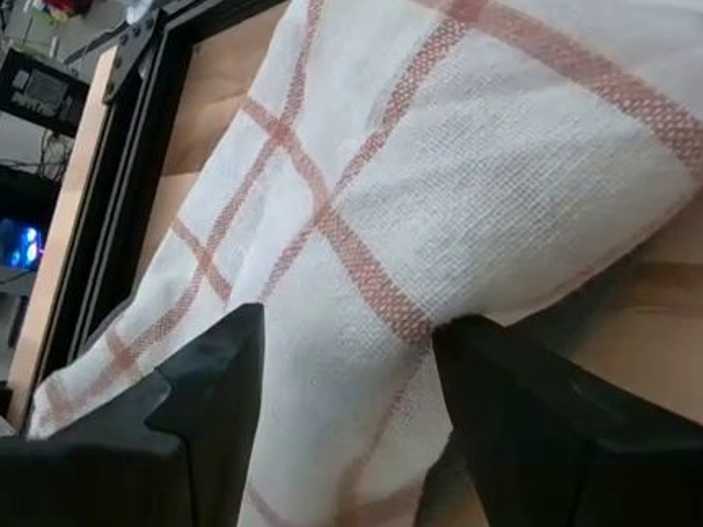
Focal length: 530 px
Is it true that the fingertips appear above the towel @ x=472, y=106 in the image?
No.
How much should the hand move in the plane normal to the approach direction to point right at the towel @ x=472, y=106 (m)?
Right by 0.03 m, then up by 0.04 m.
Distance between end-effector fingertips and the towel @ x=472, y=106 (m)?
0.05 m.
